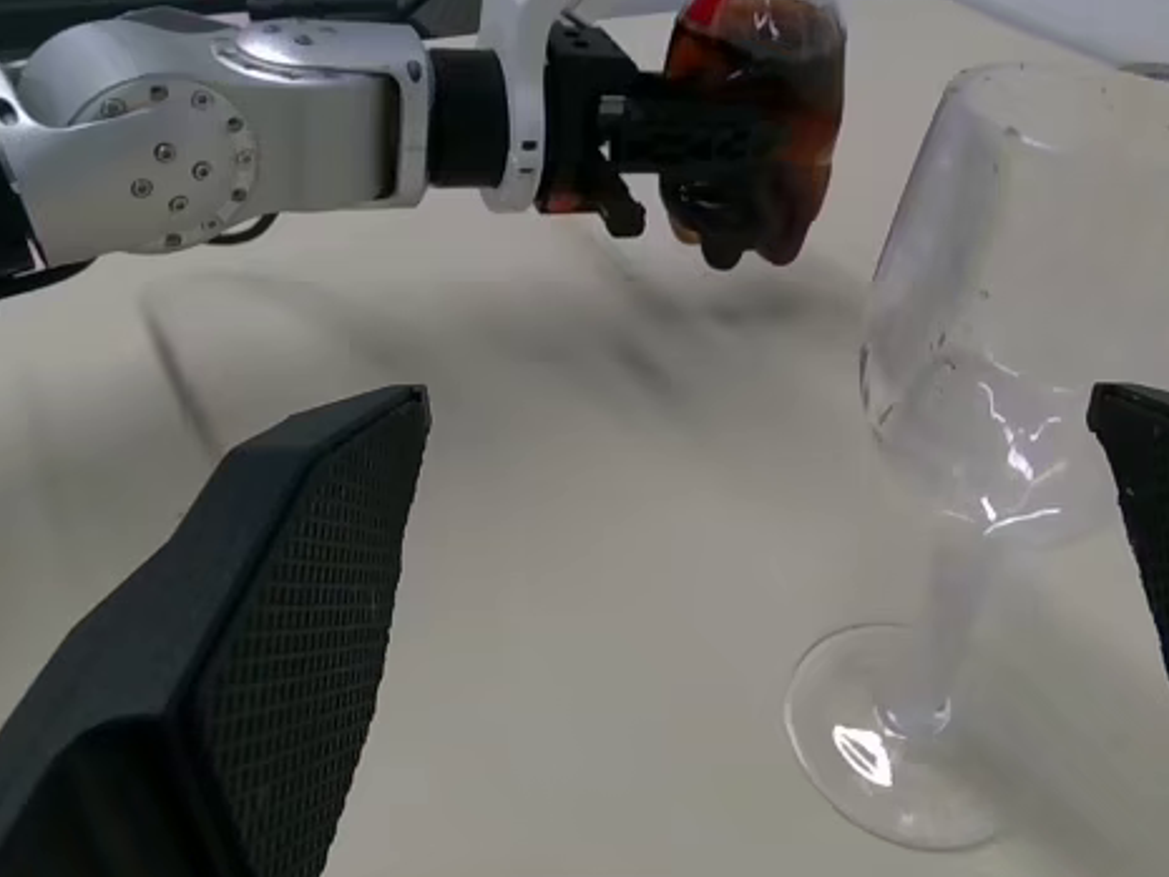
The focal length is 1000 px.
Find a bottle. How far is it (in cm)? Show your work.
Location: (757, 38)
Opposite edges: (666, 68), (842, 75)
Size in the image = √((842 − 666)² + (75 − 68)²) = 176 px
Physical size ≈ 7.0 cm
Distance = focal length × physical size ÷ size in the image = 1000 × 7.0 ÷ 176 = 39.8 cm
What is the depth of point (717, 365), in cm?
41.5
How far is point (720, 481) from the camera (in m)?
0.36
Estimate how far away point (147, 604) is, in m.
0.06
